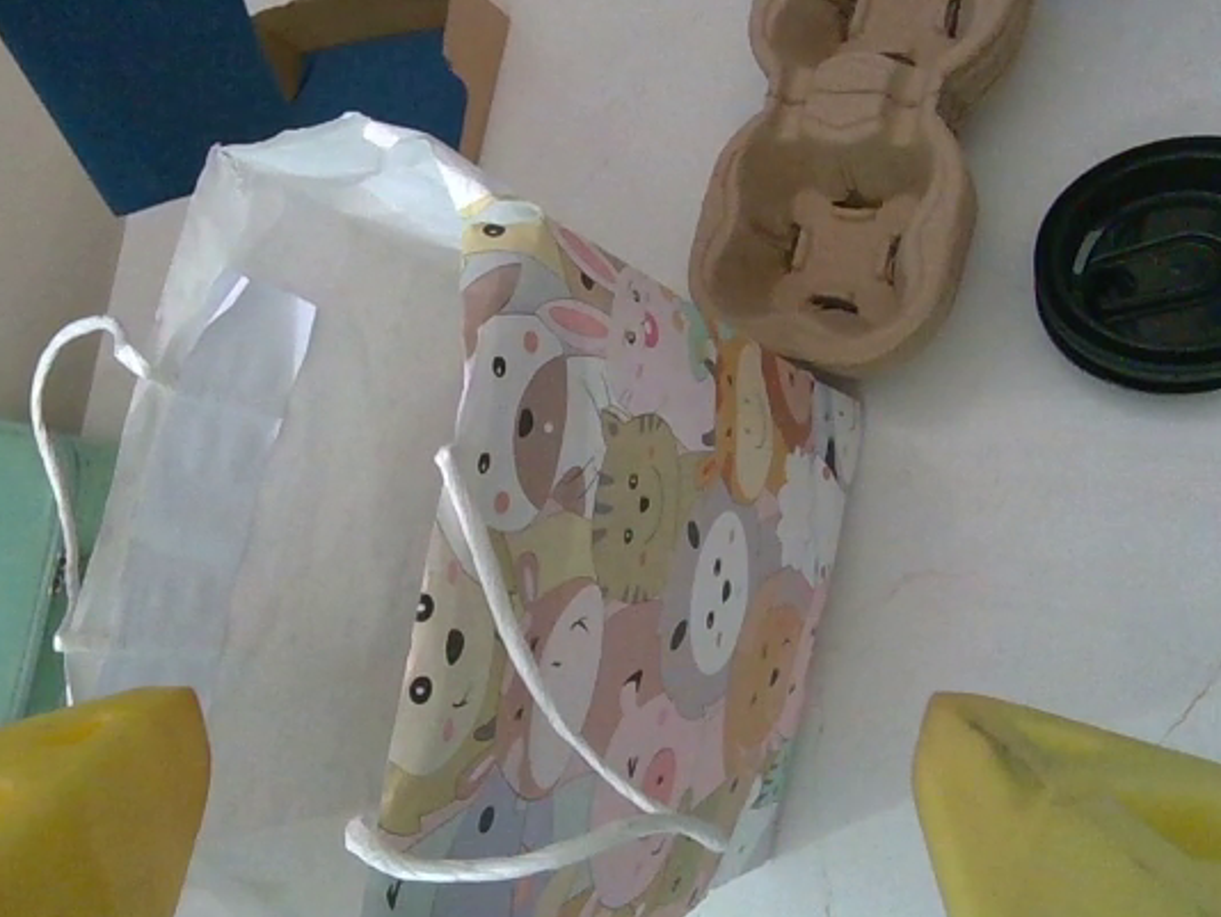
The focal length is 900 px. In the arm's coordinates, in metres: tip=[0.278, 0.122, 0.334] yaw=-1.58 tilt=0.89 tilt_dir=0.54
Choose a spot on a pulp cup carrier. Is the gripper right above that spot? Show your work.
Pulp cup carrier: at (876, 113)
Spot straight below the gripper: (997, 671)
Gap right in the image: about -0.011 m
Gap up in the image: about 0.211 m
Image right, in the arm's axes = (cos(yaw), sin(yaw)) = (cos(-1.58), sin(-1.58)) = (-0.009, -1.000)
Image up, in the arm's axes = (-sin(yaw), cos(yaw)) = (1.000, -0.009)
Move = gap right * image right + gap up * image up = -0.011 * (-0.009, -1.000) + 0.211 * (1.000, -0.009) = (0.211, 0.009) m
Target = tip + move = (0.278, 0.122) + (0.211, 0.009) = (0.489, 0.131) m
Distance to move = sqrt(0.211^2 + 0.009^2) = 0.211 m
Lined up (within 0.02 m)? 0.211 >= 0.02, so no
